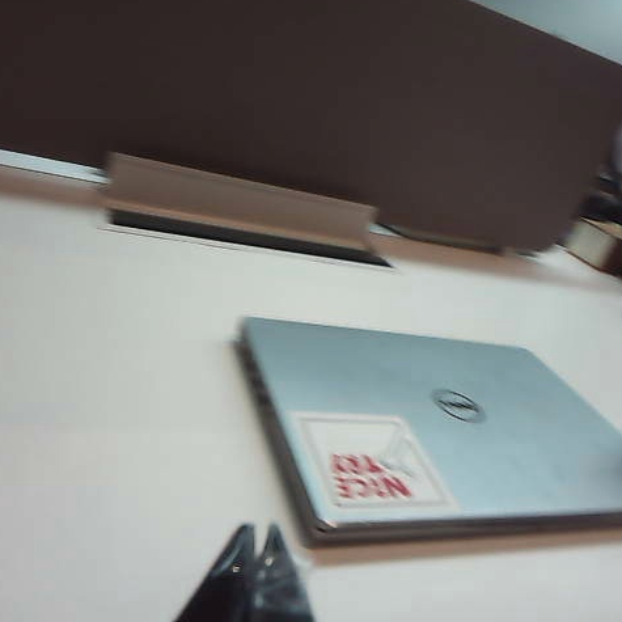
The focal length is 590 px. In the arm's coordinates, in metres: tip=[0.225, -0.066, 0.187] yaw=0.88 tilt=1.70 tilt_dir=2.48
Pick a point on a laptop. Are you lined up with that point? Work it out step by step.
Laptop: at (403, 435)
Spot straight below the gripper: below the image
Gap right in the image ≈ 0.109 m
Gap up in the image ≈ 0.284 m
Image right, in the arm's axes = (cos(yaw), sin(yaw)) = (cos(0.88), sin(0.88)) = (0.637, 0.771)
Image up, in the arm's axes = (-sin(yaw), cos(yaw)) = (-0.771, 0.637)
Move = gap right * image right + gap up * image up = 0.109 * (0.637, 0.771) + 0.284 * (-0.771, 0.637) = (-0.150, 0.265) m
Goal = tip + move = (0.225, -0.066) + (-0.150, 0.265) = (0.075, 0.199) m
Distance to move = sqrt((-0.150)^2 + 0.265^2) = 0.305 m
Lined up (within 0.02 m)? 0.305 >= 0.02, so no
